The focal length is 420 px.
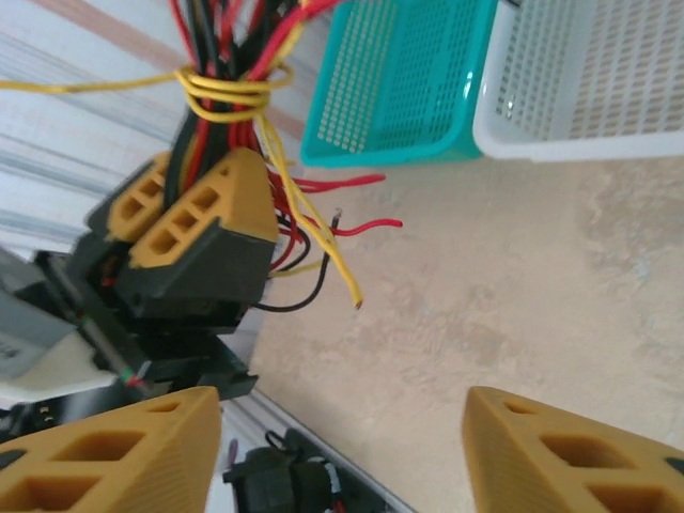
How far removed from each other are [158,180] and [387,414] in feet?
1.413

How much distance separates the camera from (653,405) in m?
0.335

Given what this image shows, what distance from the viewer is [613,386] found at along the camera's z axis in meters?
0.356

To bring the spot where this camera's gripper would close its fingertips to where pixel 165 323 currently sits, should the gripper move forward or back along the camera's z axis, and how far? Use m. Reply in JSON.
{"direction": "forward", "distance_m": 0.072}

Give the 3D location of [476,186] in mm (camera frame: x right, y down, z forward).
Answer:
(162, -80, 499)

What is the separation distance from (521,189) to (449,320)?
0.165m

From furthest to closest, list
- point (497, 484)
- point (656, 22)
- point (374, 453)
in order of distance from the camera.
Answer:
point (374, 453), point (656, 22), point (497, 484)

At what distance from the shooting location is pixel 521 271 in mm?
437

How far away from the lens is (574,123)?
1.390 feet

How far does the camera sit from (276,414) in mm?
668

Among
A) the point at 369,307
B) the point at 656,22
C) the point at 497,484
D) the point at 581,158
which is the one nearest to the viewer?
the point at 497,484

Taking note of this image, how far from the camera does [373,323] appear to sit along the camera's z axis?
566mm

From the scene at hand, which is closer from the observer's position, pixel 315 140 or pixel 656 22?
pixel 656 22

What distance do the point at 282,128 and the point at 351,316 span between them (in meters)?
0.403

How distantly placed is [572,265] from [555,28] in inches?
9.56

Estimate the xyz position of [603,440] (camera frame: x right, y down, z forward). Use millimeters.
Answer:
(44, 31, 69)

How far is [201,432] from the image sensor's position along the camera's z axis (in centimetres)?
8.5

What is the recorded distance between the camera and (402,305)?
53.8 centimetres

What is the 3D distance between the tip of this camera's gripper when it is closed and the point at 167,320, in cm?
9.9

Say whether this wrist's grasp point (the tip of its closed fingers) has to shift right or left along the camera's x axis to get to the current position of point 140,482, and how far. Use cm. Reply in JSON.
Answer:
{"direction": "left", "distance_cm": 3.0}

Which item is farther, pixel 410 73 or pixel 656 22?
pixel 410 73

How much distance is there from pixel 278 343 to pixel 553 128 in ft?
1.666

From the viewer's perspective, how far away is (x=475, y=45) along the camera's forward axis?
1.358 ft

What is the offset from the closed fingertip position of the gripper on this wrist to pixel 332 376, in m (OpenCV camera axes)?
(-0.010, 0.141, 0.504)

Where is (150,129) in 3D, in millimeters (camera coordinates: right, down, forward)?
(-294, -192, 649)

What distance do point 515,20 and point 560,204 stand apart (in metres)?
0.183

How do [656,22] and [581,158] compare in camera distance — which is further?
[656,22]
